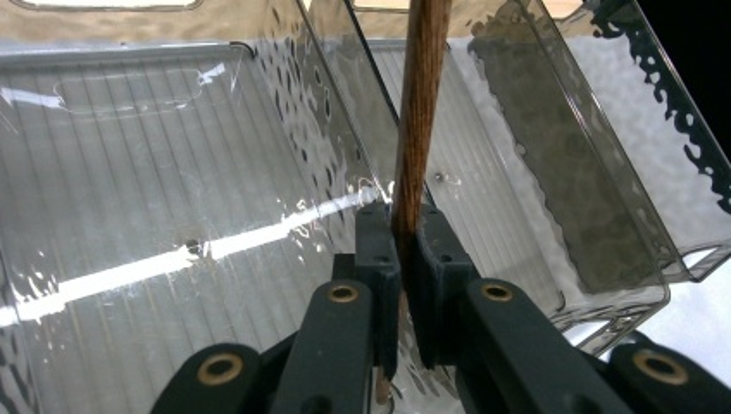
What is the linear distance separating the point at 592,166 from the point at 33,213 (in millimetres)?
328

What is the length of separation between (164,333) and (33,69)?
156mm

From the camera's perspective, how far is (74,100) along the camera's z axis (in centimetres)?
20.0

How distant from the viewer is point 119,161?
19.9cm

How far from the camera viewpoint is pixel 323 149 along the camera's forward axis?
8.19 inches

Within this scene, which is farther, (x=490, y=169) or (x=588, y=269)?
(x=490, y=169)

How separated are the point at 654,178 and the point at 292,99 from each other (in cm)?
37.7

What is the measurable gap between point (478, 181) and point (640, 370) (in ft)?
0.85

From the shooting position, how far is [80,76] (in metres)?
0.20

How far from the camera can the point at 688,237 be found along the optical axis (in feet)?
1.20

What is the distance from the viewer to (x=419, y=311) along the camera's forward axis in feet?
0.29

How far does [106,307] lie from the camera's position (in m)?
0.17

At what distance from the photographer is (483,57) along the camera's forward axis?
0.33 metres

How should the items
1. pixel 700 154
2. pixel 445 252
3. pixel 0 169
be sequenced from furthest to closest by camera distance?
pixel 700 154, pixel 0 169, pixel 445 252

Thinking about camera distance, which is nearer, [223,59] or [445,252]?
[445,252]

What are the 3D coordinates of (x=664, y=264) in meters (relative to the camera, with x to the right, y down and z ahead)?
(0.207, 0.040, 0.257)

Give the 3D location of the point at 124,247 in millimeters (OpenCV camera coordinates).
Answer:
(-121, 20, 187)
